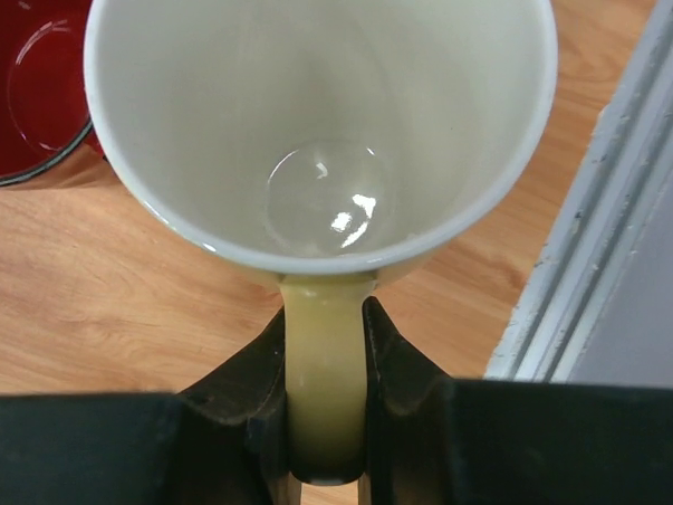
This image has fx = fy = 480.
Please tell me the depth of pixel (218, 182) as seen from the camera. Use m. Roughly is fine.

about 0.13 metres

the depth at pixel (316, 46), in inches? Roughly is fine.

about 5 inches

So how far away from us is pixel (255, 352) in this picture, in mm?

about 99 millimetres

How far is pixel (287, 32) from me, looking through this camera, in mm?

about 127 millimetres

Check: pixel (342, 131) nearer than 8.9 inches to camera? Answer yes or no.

yes

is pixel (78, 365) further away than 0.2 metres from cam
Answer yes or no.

yes

